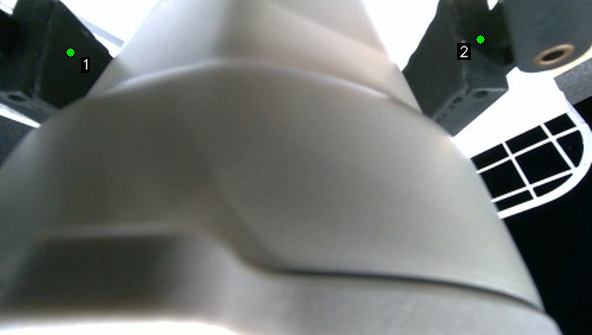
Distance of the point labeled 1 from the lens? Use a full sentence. The photo places the point labeled 1 at a depth of 7.2cm.
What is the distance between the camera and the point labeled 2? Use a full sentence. In this image, the depth of the point labeled 2 is roughly 6.6cm.
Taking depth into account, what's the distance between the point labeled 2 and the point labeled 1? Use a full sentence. A string stretched from the point labeled 2 to the point labeled 1 would measure 9.4cm.
